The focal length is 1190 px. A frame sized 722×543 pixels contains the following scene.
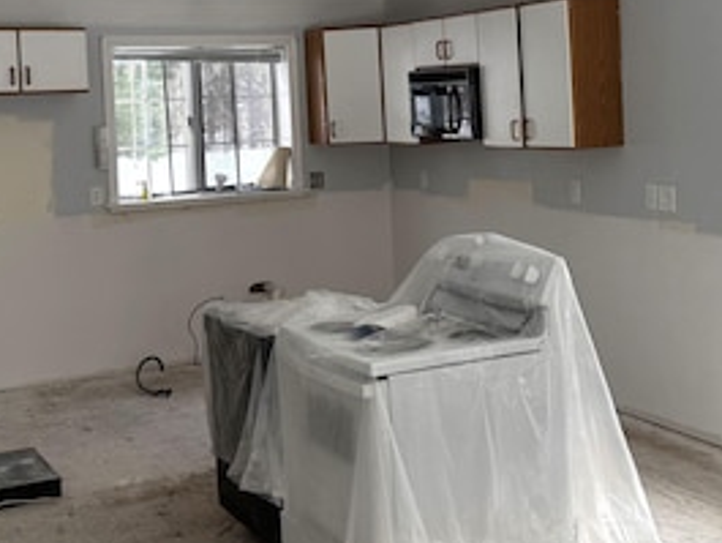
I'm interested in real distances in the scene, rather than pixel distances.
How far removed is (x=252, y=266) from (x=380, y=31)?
169 cm

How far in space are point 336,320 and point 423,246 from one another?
3650 millimetres

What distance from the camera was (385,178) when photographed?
8034 millimetres

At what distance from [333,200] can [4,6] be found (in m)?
2.39

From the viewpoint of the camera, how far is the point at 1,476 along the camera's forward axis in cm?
522

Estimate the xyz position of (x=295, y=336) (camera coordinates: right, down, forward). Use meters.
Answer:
(-0.21, 0.20, 3.90)

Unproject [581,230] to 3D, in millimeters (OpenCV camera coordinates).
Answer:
(1153, -216, 6189)

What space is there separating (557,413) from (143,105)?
14.6 feet

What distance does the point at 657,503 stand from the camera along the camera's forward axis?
4740 millimetres

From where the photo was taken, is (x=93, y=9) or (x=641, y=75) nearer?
(x=641, y=75)

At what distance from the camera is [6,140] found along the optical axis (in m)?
6.91

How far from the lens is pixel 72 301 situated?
717cm

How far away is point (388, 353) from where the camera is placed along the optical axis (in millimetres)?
3550

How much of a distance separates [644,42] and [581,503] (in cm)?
266

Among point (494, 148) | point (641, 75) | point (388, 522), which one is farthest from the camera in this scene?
point (494, 148)

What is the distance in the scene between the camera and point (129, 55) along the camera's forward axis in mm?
7192

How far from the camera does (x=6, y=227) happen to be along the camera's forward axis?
696 cm

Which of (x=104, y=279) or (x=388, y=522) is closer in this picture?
(x=388, y=522)

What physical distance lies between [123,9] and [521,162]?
100 inches

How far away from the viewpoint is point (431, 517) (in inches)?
137

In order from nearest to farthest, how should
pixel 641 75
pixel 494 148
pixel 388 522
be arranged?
pixel 388 522, pixel 641 75, pixel 494 148

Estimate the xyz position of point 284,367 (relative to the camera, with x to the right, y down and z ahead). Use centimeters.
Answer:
(-25, 31, 397)
